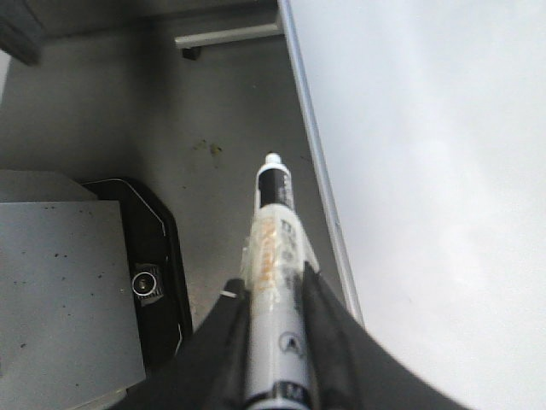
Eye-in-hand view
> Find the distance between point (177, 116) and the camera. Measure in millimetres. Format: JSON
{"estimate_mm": 1131}
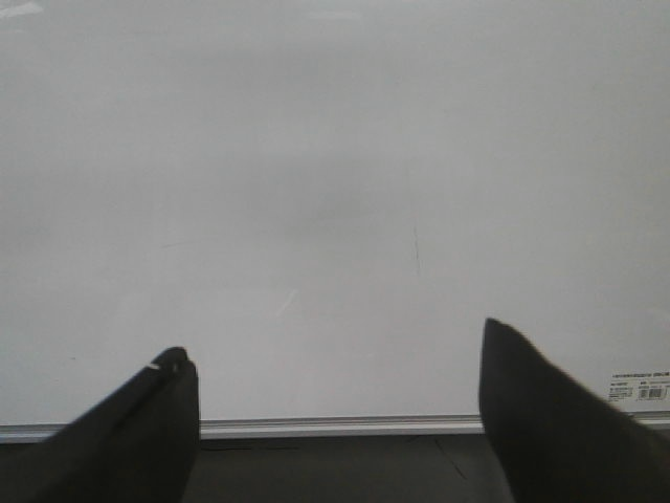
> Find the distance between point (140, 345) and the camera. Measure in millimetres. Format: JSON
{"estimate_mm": 396}
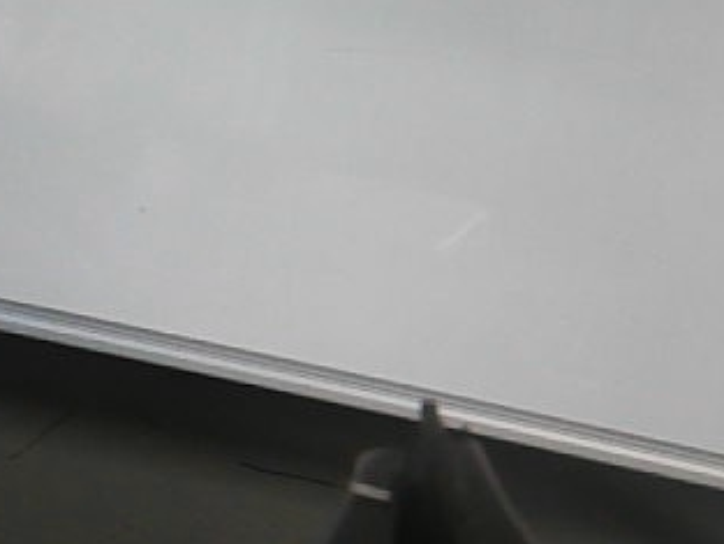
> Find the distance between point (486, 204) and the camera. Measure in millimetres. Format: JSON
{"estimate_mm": 471}
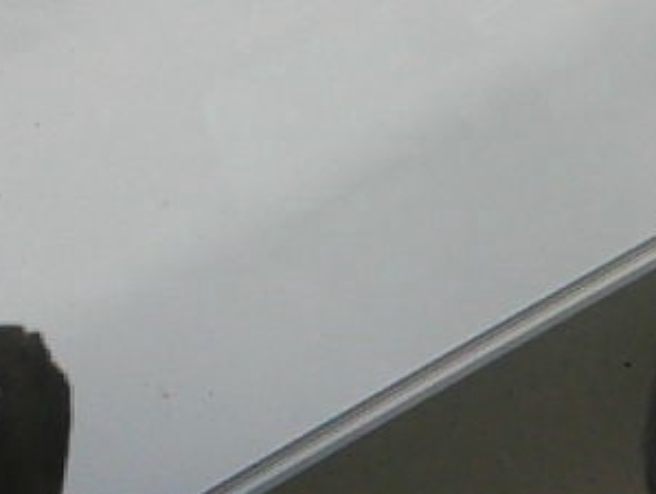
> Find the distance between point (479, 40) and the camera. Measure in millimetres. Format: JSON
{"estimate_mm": 376}
